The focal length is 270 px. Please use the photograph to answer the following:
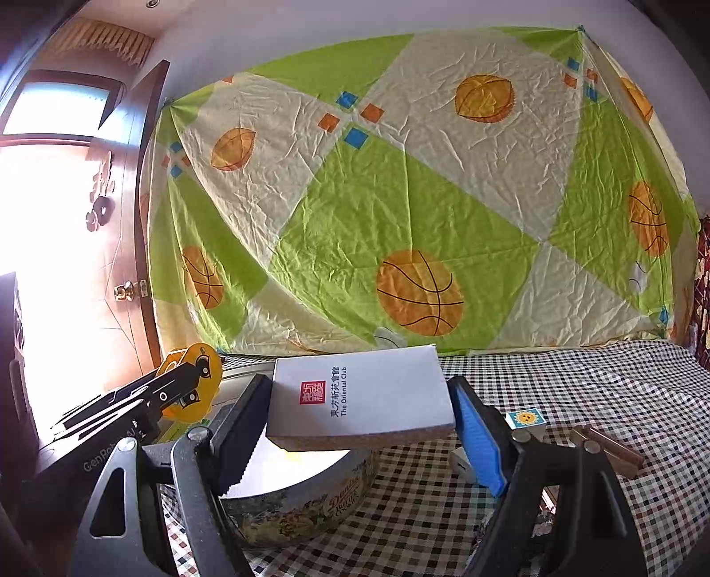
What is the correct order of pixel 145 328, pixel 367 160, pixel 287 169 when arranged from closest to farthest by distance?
pixel 367 160, pixel 287 169, pixel 145 328

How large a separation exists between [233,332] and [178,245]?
29.4 centimetres

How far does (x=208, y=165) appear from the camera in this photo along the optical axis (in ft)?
1.785

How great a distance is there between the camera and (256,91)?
0.485 meters

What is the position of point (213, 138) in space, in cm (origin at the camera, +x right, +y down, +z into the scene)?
(-37.3, -43.0, 53.2)

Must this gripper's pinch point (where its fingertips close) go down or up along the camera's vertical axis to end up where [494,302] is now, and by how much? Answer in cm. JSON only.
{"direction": "up", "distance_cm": 4.2}

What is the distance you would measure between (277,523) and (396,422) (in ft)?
0.434

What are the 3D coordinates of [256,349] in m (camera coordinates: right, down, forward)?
(-0.238, 0.103, 0.605)

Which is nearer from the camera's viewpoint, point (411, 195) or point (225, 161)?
point (411, 195)

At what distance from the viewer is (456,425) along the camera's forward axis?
9.5 cm

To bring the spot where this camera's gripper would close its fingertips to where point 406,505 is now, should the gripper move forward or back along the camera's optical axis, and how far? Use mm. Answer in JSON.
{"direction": "forward", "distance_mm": 52}

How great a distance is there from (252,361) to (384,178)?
0.488 metres

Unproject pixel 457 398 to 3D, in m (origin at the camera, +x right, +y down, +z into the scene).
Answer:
(0.038, 0.036, 0.097)

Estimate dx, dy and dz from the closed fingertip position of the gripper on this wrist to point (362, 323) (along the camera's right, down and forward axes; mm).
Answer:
(8, -2, 403)

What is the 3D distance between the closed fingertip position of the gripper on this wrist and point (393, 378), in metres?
0.025

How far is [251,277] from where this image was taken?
584mm

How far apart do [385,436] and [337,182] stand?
477mm

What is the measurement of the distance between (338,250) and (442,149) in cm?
27.2

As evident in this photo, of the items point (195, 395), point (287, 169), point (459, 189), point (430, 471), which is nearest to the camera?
point (195, 395)

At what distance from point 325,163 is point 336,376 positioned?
477 millimetres

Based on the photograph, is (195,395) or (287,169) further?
(287,169)

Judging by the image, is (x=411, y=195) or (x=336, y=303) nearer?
(x=411, y=195)

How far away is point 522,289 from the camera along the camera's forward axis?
16.68 inches

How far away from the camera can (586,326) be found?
1.283 ft

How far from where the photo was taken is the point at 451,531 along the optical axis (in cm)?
14.3

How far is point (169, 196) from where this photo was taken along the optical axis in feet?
1.968

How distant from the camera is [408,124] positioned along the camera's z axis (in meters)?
0.423
